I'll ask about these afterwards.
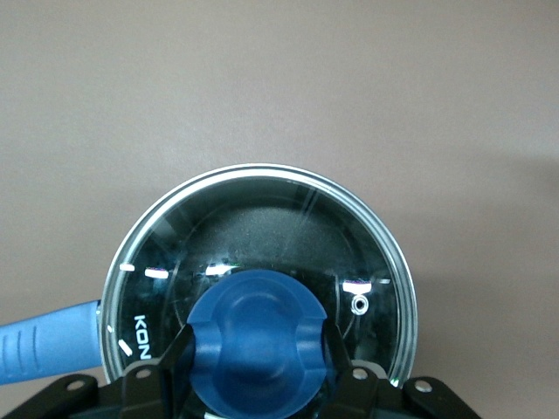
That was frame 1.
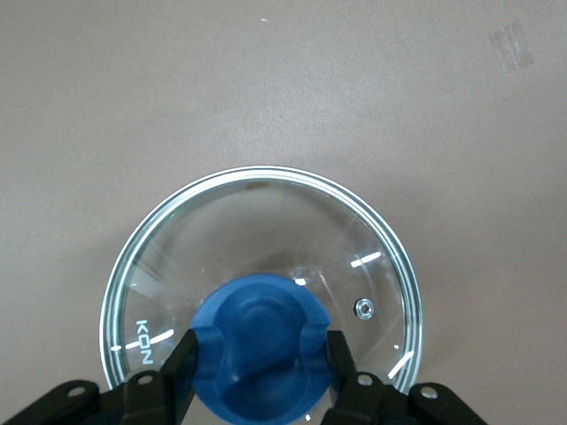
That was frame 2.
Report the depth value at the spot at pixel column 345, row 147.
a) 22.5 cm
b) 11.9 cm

a

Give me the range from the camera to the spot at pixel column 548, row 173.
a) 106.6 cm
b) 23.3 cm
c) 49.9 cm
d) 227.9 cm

b

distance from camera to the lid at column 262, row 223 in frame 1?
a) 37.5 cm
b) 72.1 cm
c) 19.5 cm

c

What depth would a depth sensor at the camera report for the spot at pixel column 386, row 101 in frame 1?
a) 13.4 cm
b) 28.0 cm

b

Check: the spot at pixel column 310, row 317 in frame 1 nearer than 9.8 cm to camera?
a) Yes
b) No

b

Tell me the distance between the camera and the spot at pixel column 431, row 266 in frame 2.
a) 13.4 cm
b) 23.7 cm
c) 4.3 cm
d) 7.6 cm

b

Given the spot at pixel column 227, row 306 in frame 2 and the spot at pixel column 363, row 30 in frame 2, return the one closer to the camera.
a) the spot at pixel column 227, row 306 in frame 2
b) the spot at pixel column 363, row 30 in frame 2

a

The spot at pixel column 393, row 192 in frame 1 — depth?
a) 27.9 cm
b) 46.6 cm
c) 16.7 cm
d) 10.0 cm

a

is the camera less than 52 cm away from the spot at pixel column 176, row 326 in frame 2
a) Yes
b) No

a

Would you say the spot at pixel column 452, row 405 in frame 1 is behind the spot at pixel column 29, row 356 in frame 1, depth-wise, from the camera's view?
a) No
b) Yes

a

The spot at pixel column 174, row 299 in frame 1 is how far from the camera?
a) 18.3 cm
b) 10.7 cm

a

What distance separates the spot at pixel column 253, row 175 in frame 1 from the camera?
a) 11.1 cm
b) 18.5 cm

b

